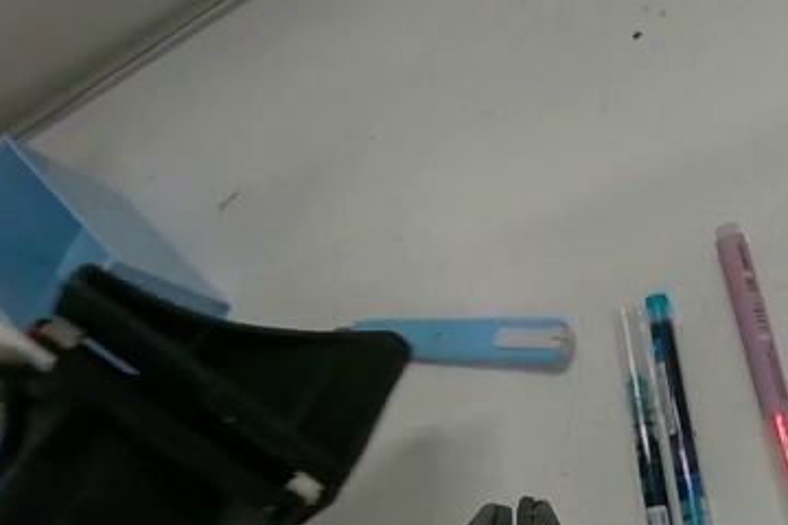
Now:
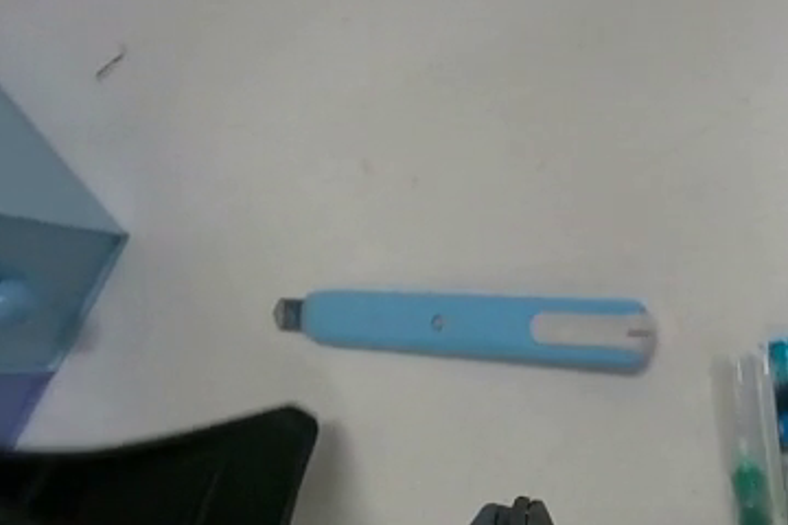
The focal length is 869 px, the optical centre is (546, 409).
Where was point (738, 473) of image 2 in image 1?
[630, 382]
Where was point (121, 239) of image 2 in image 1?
[226, 307]
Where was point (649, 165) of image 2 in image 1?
[572, 210]
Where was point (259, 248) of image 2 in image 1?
[323, 298]
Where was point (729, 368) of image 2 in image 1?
[621, 318]
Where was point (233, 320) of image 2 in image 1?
hidden
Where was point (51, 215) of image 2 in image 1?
[184, 283]
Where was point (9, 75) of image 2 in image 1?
[156, 215]
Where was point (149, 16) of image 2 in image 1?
[259, 166]
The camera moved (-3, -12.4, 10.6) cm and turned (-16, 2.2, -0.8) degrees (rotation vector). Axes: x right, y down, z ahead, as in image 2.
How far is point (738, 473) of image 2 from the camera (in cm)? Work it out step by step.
Match in image 1: (630, 382)
Lens distortion: small
Corrected for the turn = (630, 382) rotated by (16, -2.2, 0.8) degrees = (602, 132)
Disparity in y = 132 - 473 = -341 px
Pixels from centre = 132 - 409 = -277 px
Depth = (focal length * move down - pixels from centre * move ahead) / disparity = (869 * (-12.4) - (-277) * 10.6) / (-341) = (-10775.6 - (-2936.2)) / (-341) = -7839.4 / (-341) = 23.0 cm
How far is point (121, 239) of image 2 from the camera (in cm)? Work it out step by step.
Match in image 1: (226, 307)
Lens distortion: small
Corrected for the turn = (226, 307) rotated by (16, -2.2, 0.8) degrees = (164, 36)
Disparity in y = 36 - 239 = -203 px
Pixels from centre = 36 - 409 = -373 px
Depth = (focal length * move down - pixels from centre * move ahead) / disparity = (869 * (-12.4) - (-373) * 10.6) / (-203) = (-10775.6 - (-3953.8)) / (-203) = -6821.8 / (-203) = 33.6 cm
